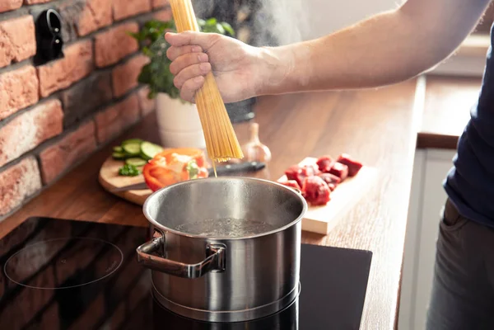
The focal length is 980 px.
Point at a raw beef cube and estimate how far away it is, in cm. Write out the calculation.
Pixel: (300, 172)
Edge pixels: (286, 175), (318, 169)
Apparent span = √((318 - 286)² + (175 - 169)²) = 33 px
True span ≈ 5.6 cm
Distance from the camera = focal length · true span / apparent span = 980 · 5.6 / 33 = 166.3 cm
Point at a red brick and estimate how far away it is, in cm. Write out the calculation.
Pixel: (67, 152)
Edge pixels: (41, 174), (94, 129)
Apparent span = √((94 - 41)² + (174 - 129)²) = 70 px
True span ≈ 12.5 cm
Distance from the camera = focal length · true span / apparent span = 980 · 12.5 / 70 = 175.0 cm
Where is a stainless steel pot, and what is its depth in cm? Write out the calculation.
Pixel: (221, 256)
Edge pixels: (138, 253), (300, 242)
Apparent span = √((300 - 138)² + (253 - 242)²) = 162 px
True span ≈ 21.6 cm
Distance from the camera = focal length · true span / apparent span = 980 · 21.6 / 162 = 130.7 cm
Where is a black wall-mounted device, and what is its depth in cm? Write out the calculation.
Pixel: (48, 37)
Edge pixels: (46, 62), (50, 9)
Apparent span = √((50 - 46)² + (62 - 9)²) = 53 px
True span ≈ 8.9 cm
Distance from the camera = focal length · true span / apparent span = 980 · 8.9 / 53 = 164.6 cm
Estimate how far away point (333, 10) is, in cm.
233.2
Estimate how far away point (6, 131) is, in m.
1.56
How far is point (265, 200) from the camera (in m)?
1.40
